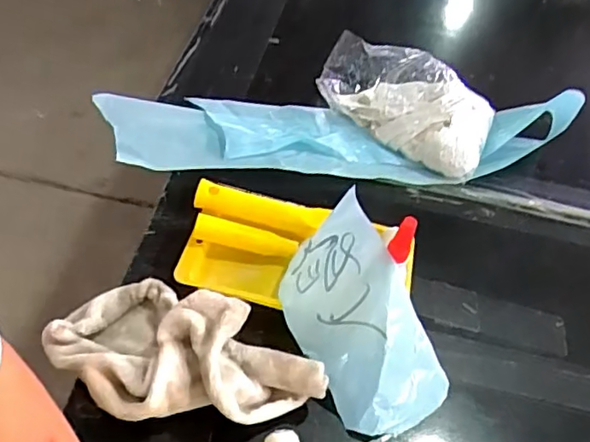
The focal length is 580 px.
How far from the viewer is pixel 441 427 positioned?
1.522 feet

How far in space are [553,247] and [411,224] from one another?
0.27m

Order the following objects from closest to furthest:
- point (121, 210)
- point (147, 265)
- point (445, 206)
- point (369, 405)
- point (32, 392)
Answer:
point (32, 392), point (369, 405), point (147, 265), point (445, 206), point (121, 210)

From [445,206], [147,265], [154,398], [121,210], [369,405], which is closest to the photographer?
[154,398]

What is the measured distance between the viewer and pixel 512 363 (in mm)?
511

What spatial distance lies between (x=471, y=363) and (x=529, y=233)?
0.19 m

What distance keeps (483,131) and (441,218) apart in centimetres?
13.2

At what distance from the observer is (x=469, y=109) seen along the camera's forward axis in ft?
2.19

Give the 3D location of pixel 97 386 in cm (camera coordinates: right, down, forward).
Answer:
(-13.9, 11.7, 41.6)

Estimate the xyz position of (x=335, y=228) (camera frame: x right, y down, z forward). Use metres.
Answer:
(0.034, 0.006, 0.480)

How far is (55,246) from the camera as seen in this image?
1.75m

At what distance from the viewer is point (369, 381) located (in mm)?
447

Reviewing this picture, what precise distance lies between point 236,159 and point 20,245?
1.38m

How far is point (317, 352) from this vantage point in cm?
45.6

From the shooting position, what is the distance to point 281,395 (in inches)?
17.38

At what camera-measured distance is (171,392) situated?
0.41m

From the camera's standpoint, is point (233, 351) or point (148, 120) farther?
point (148, 120)

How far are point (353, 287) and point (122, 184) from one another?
1277 millimetres

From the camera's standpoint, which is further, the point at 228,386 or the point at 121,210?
the point at 121,210

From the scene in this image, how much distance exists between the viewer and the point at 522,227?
629 mm

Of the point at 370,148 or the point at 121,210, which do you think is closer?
the point at 370,148

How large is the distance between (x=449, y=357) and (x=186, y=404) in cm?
23.0

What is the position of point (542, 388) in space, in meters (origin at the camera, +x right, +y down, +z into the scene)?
(0.213, 0.144, 0.498)
